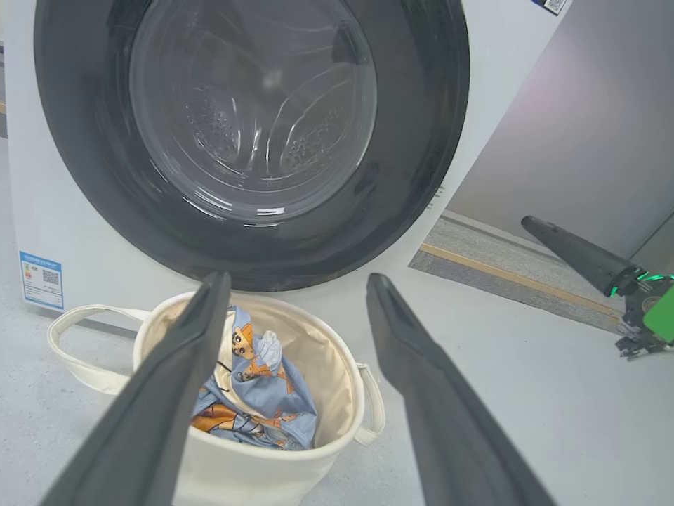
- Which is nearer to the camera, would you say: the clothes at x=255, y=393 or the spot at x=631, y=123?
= clothes at x=255, y=393
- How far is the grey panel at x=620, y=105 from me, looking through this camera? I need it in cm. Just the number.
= 126.2
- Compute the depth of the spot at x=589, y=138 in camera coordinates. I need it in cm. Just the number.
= 132.1
